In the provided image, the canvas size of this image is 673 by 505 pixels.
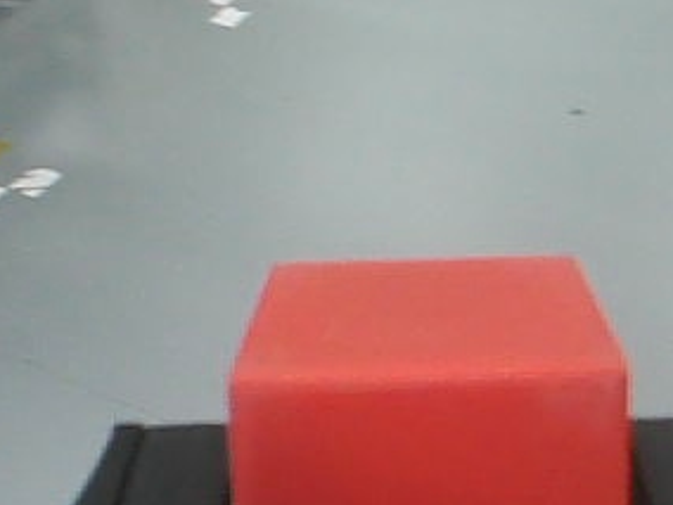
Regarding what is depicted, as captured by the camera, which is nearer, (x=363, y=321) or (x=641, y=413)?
(x=363, y=321)

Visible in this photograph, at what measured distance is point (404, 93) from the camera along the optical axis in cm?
196.7

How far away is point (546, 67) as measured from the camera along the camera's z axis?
2.03 metres

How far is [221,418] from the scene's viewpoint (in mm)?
1343

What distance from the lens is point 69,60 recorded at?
2.04 meters

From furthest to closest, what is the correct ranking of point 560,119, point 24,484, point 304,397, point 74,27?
point 74,27, point 560,119, point 24,484, point 304,397

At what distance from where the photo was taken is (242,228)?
1680mm

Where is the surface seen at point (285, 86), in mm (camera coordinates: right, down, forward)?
(-86, -281, 1977)

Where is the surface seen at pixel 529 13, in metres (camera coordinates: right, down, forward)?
(0.367, -0.457, 2.195)

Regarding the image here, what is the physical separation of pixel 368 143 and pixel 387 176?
3.62 inches

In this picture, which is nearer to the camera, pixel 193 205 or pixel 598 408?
pixel 598 408

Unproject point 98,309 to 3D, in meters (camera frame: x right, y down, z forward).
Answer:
(-0.305, 0.072, 1.552)

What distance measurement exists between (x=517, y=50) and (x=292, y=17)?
1.387ft

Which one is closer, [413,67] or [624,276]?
[624,276]

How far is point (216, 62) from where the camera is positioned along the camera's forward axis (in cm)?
203.7

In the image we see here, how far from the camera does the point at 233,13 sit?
2182 mm

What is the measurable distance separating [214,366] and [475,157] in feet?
1.92

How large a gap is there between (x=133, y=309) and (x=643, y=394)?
65.6 cm

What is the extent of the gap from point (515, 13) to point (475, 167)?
52.6 cm

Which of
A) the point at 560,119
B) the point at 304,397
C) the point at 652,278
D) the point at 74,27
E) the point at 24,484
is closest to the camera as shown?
the point at 304,397

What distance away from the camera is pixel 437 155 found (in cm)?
182.7

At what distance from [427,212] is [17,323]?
0.58 m

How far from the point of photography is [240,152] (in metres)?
1.83
